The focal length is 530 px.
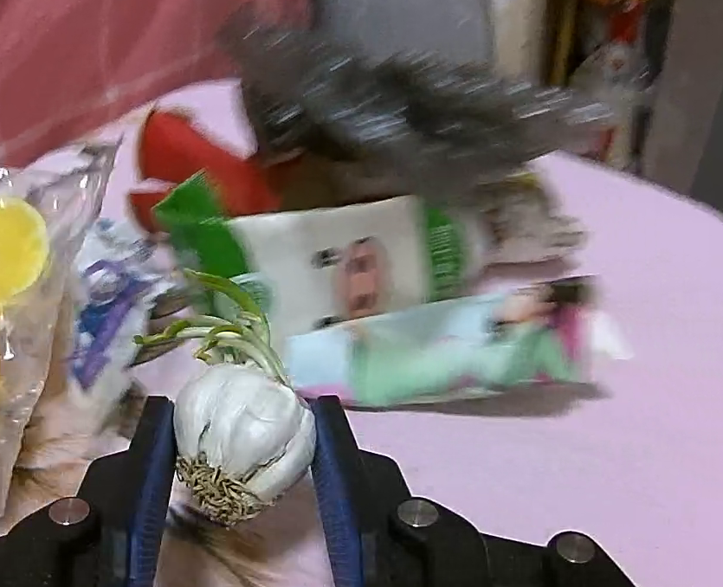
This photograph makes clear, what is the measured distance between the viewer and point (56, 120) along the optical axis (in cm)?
30.2

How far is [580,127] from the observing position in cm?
17.7

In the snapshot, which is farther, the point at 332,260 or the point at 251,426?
the point at 332,260

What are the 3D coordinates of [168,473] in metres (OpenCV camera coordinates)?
(-0.037, 0.037, 0.097)

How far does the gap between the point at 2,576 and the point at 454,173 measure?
16.3 centimetres

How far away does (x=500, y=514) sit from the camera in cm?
14.8

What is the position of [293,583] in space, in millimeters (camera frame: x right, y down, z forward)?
(-14, 76, 125)

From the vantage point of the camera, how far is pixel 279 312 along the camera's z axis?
16.7cm

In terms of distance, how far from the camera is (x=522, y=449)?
167mm

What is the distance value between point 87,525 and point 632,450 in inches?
6.82

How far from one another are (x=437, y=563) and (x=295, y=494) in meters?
0.085

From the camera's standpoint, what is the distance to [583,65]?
1.303 m

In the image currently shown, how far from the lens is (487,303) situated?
0.174 metres

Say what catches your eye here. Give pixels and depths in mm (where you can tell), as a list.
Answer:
- sprouting white garlic bulb (241, 424): 102 mm
- crumpled black plastic bag (397, 104): 177 mm
- blue-white wrapper (102, 303): 157 mm
- pastel wrapper (448, 346): 172 mm
- red packet (189, 164)
- pink floral tablecloth (630, 476): 160 mm

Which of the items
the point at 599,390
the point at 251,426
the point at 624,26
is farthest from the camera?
the point at 624,26

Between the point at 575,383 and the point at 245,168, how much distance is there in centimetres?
15.0

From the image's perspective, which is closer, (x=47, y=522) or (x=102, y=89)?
(x=47, y=522)

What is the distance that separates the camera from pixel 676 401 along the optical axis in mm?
185
